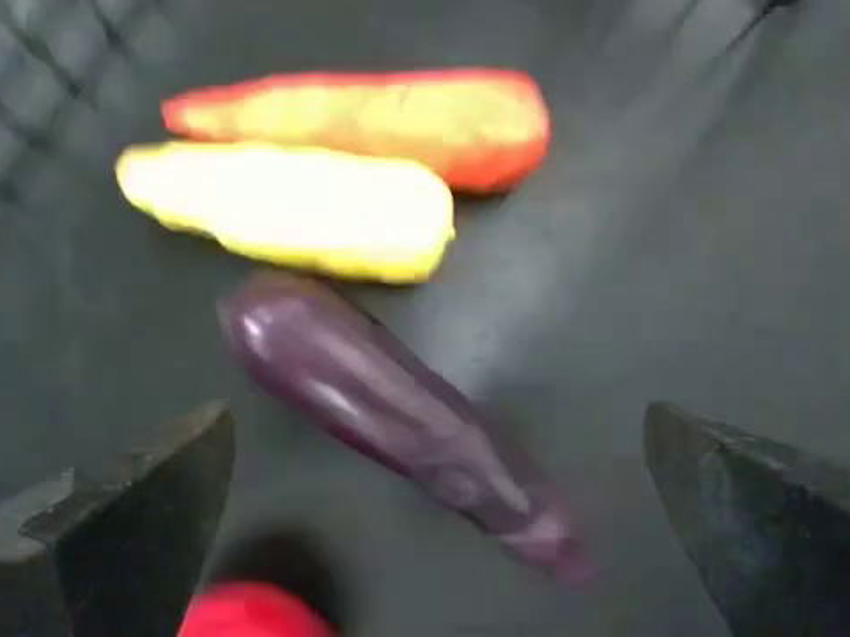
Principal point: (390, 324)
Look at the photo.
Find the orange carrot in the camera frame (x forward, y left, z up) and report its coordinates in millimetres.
(198, 7, 70)
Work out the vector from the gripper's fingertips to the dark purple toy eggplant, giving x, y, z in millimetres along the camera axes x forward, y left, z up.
(72, 9, -10)
